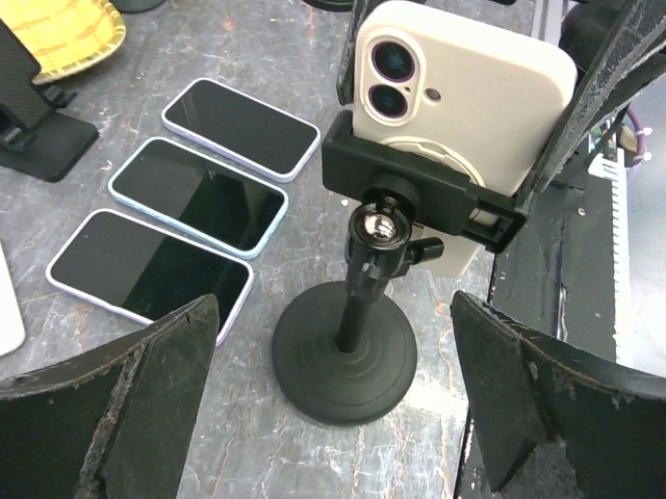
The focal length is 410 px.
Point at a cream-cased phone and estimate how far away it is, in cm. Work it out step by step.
Position in the image: (463, 93)
Edges: (356, 51), (551, 129)
Size in the image = sqrt((551 - 356)^2 + (129 - 51)^2) = 210 px
Actual size ≈ 7.2 cm
Distance from the camera = focal length * actual size / size in the image = 410 * 7.2 / 210 = 14.1 cm
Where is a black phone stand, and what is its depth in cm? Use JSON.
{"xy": [343, 338], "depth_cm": 29.5}
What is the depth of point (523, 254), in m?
0.385
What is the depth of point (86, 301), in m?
0.317
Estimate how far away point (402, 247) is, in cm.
16.8
